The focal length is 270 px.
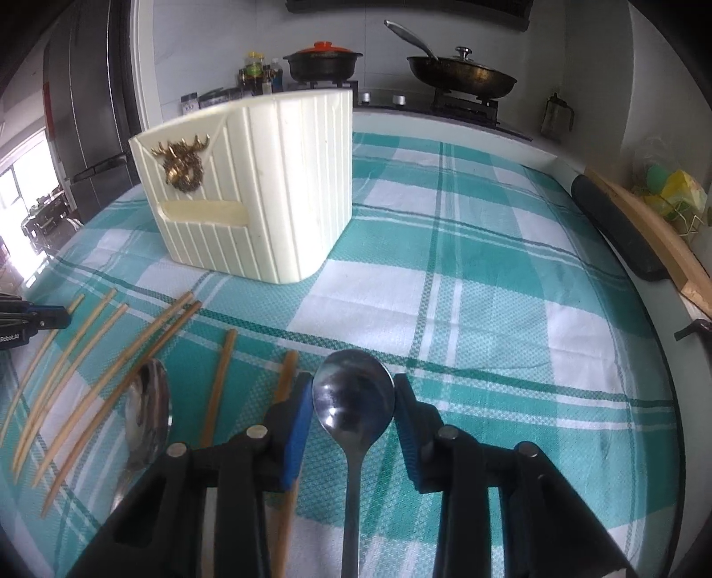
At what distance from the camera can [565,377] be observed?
138 millimetres

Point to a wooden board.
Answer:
(654, 226)

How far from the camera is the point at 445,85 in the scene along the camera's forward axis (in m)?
0.514

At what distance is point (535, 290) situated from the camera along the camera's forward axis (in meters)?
0.192

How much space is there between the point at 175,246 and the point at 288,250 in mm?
116

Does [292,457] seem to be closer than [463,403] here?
Yes

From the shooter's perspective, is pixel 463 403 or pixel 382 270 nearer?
pixel 463 403

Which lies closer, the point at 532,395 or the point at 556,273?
the point at 532,395

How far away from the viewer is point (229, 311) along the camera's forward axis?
17.9cm

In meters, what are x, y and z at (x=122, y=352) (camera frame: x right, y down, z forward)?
(-0.172, 0.034, 0.150)

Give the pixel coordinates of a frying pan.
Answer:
(463, 78)

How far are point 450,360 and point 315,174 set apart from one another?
14.0 cm

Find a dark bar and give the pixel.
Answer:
[618,231]

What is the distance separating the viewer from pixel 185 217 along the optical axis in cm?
17.1

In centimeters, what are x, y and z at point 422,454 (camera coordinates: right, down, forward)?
(2.0, 4.1, 6.7)

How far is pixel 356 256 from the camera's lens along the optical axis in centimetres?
21.7

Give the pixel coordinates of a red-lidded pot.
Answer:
(322,60)

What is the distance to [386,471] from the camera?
4.42 inches

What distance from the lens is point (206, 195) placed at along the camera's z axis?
0.149m

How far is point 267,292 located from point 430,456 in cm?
15.8

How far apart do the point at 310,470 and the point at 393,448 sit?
41 mm
